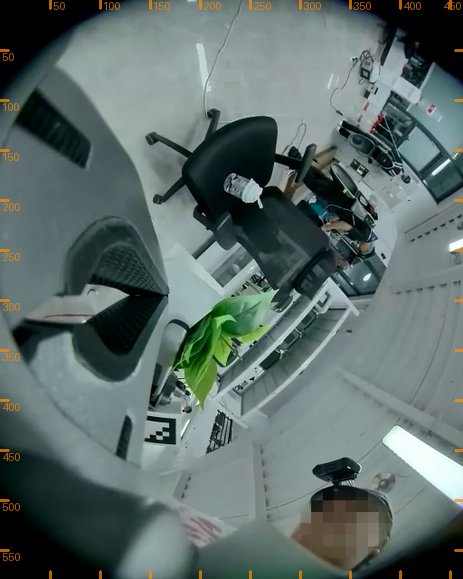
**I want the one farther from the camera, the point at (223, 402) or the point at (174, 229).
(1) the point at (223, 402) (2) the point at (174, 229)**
1

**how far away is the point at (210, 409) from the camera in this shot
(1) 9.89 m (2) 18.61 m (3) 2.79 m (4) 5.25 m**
4

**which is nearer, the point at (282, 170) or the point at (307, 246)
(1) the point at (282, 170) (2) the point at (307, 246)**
2

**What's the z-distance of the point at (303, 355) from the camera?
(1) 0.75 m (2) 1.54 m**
2

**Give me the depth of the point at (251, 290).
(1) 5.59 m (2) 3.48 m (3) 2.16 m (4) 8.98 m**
2

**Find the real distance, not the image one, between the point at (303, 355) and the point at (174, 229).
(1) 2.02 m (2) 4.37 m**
1

